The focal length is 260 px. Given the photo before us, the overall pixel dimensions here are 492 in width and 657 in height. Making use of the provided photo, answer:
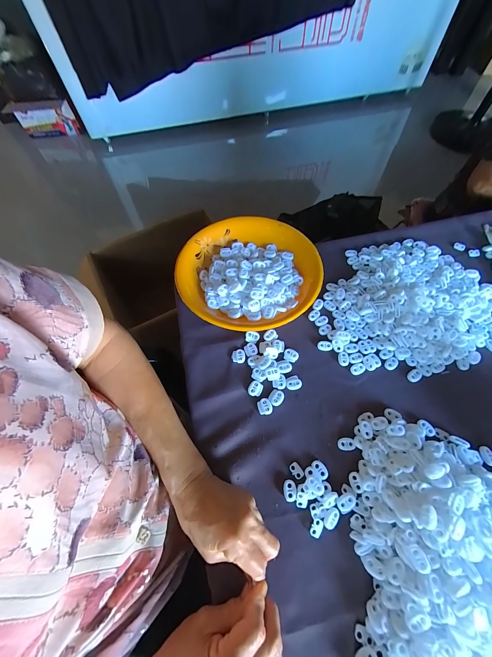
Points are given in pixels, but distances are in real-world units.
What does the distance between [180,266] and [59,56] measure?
2163 millimetres

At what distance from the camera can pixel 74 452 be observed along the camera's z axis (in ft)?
0.625

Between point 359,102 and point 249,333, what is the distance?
241.7 cm

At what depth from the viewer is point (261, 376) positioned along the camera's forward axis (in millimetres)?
381

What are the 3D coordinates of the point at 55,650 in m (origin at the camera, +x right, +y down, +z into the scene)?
(-0.137, 0.232, 0.187)

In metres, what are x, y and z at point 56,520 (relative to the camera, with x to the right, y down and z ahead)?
(-0.125, 0.126, 0.170)

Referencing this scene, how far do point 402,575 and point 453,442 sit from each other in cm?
16.5

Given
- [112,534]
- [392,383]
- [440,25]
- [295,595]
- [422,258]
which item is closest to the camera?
[112,534]

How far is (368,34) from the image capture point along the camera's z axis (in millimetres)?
1680

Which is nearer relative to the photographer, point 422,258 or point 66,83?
point 422,258

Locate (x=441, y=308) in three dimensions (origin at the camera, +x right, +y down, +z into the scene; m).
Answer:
(0.318, -0.032, 0.422)

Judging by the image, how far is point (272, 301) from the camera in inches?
16.21

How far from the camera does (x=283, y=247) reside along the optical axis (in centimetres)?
49.3

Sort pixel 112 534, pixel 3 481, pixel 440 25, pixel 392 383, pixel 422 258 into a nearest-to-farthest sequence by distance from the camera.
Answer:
pixel 3 481
pixel 112 534
pixel 392 383
pixel 422 258
pixel 440 25

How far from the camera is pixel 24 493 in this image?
0.153 meters

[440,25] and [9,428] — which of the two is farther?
[440,25]

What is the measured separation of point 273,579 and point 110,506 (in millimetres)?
191

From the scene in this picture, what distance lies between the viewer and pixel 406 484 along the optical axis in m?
0.294

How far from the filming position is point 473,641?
232 mm

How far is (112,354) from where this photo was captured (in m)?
0.307

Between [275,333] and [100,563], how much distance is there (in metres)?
0.322

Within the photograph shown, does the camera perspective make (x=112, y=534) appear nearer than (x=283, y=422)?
Yes

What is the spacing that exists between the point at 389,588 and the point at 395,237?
530 mm
